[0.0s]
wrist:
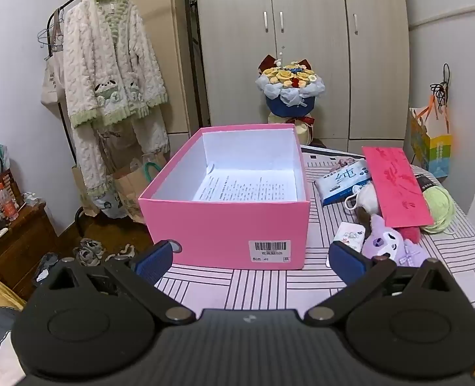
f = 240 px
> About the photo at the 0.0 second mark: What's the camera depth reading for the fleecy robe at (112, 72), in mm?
The camera is separated from the fleecy robe at (112, 72) by 879 millimeters.
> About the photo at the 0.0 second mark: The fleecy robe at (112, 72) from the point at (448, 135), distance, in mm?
Taking depth into account, the fleecy robe at (112, 72) and the point at (448, 135) are 1391 millimeters apart.
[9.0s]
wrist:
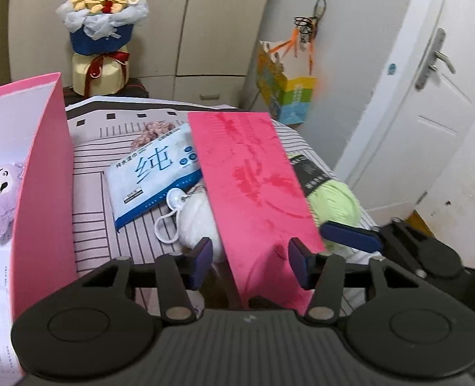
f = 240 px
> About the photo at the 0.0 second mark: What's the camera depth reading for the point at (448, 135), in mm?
The distance from the camera to the point at (448, 135) is 615 millimeters.
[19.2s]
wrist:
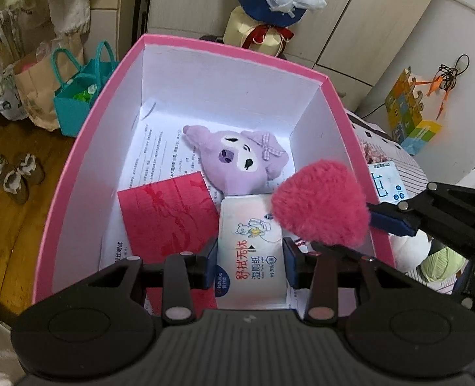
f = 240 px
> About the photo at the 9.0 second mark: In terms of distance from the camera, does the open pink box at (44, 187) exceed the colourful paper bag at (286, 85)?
nope
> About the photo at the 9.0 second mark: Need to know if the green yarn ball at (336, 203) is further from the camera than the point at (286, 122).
nope
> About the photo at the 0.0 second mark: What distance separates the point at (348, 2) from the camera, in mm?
Measured from the camera, the point at (348, 2) is 791 millimeters away.
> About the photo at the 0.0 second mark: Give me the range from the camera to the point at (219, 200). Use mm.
The camera is separated from the point at (219, 200) by 467 millimeters.
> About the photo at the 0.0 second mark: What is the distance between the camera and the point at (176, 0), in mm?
The range from the camera to the point at (176, 0) is 1000 millimeters.
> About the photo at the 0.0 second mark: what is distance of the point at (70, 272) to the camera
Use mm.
Looking through the camera, the point at (70, 272) is about 76 millimeters away.
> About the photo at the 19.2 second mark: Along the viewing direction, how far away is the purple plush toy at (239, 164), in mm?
Relative to the camera, the purple plush toy at (239, 164) sits at a depth of 231 millimeters.
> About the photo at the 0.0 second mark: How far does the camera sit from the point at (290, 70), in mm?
The estimated depth of the point at (290, 70) from the camera is 843 millimeters.
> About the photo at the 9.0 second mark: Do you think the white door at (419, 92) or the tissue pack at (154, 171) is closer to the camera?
Of the white door at (419, 92) and the tissue pack at (154, 171), the one in front from the camera's view is the tissue pack.
